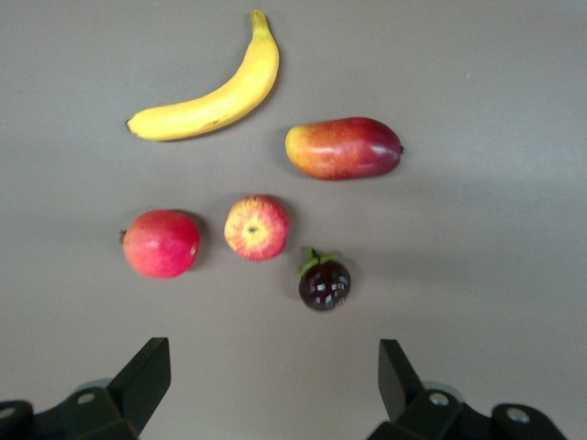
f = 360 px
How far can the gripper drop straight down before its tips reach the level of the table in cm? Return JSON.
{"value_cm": 27.2}
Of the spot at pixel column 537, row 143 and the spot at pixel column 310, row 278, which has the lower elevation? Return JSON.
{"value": "spot at pixel column 537, row 143"}
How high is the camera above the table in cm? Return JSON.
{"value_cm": 42.1}
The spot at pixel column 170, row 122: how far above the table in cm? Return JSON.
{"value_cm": 3.7}
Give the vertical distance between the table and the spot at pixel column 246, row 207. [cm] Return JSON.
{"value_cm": 6.1}
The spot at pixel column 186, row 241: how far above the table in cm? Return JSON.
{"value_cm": 5.3}
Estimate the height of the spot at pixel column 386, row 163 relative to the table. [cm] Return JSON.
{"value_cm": 4.8}
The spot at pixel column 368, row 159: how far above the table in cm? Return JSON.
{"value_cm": 5.5}
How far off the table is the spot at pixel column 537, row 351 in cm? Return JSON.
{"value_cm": 0.0}
